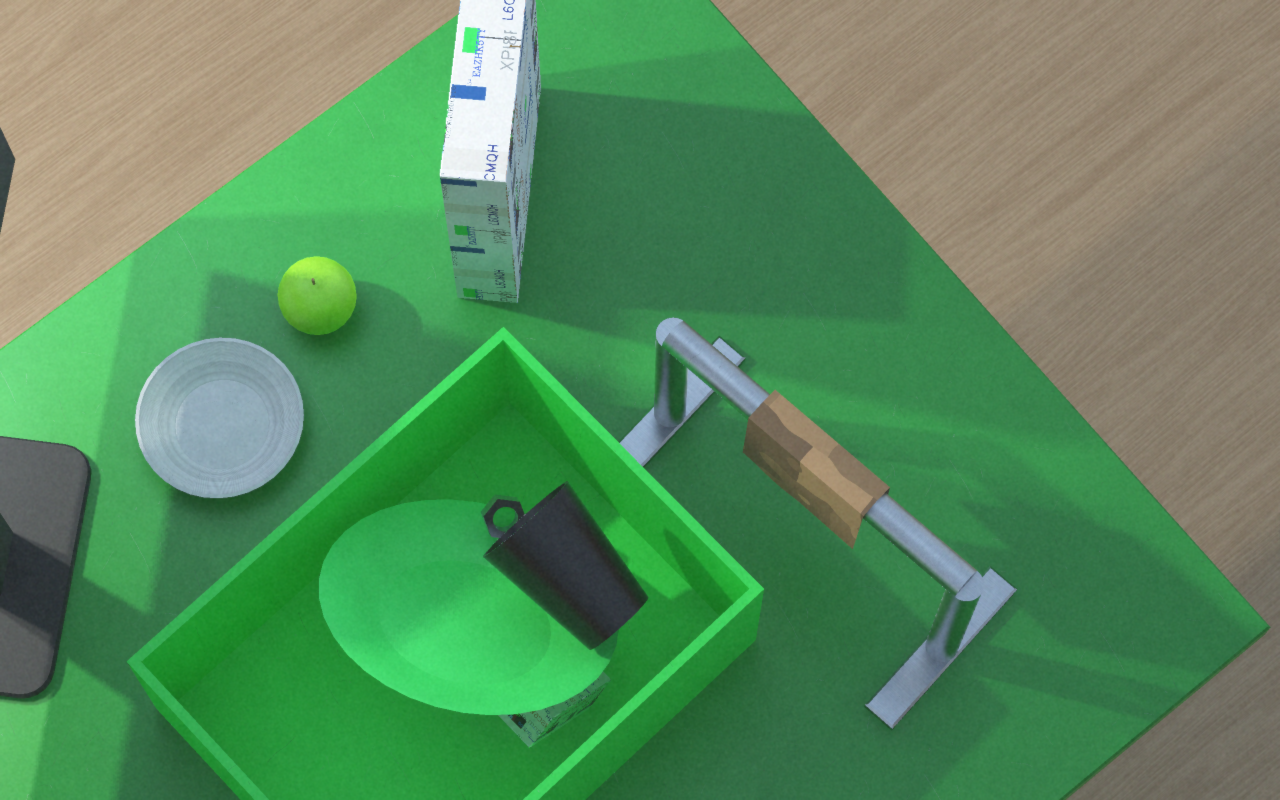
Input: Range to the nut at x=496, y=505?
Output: about 266 cm
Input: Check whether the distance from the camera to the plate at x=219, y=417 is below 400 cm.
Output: yes
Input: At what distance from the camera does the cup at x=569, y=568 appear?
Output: about 254 cm
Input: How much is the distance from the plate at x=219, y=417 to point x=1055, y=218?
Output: about 137 cm
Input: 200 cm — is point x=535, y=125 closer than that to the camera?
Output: no
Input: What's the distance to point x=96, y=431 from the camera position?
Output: about 278 cm
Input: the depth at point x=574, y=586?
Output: about 255 cm
